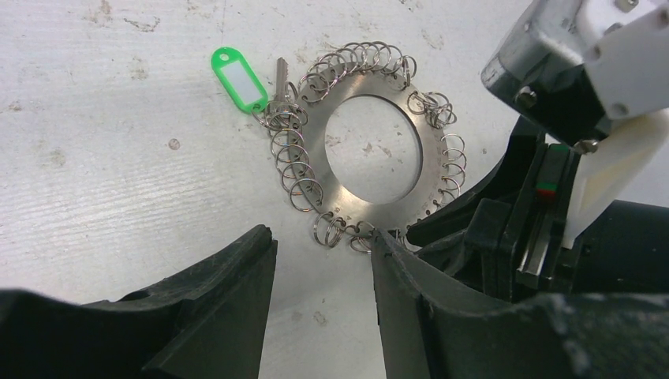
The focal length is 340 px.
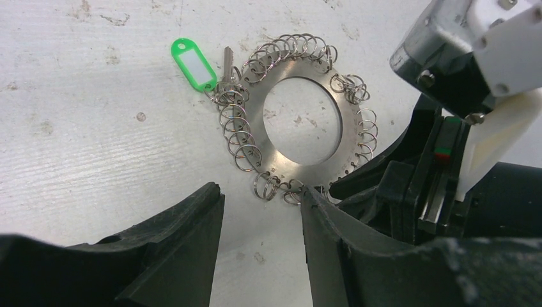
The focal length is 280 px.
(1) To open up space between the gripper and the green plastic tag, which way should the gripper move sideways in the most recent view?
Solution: right
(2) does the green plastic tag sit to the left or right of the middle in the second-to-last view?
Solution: left
